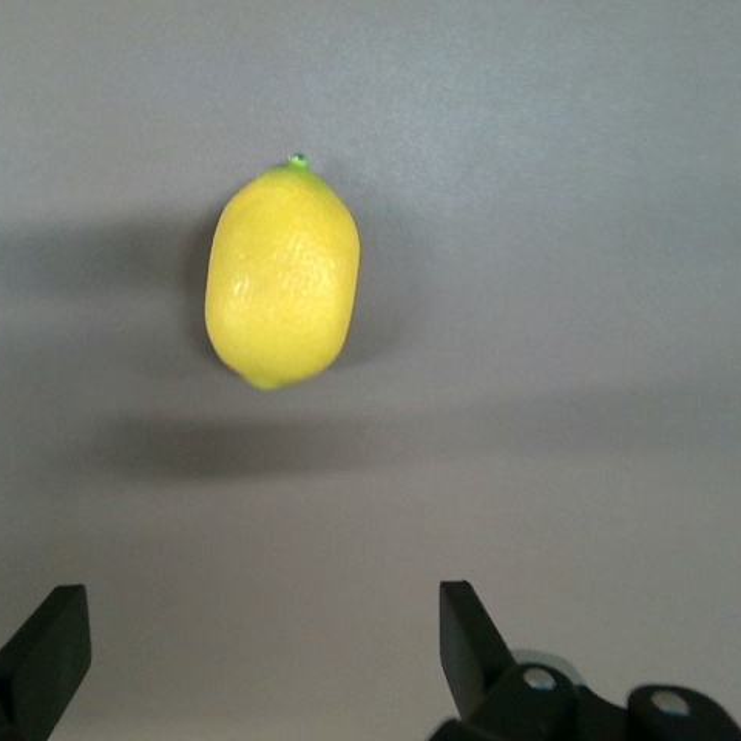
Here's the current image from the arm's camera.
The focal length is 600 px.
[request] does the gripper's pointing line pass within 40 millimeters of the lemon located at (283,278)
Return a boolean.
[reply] False
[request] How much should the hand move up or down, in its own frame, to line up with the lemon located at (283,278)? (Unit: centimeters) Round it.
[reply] 9 centimeters up
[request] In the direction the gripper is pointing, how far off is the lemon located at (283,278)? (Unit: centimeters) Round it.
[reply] 6 centimeters
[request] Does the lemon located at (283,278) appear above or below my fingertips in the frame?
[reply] Above
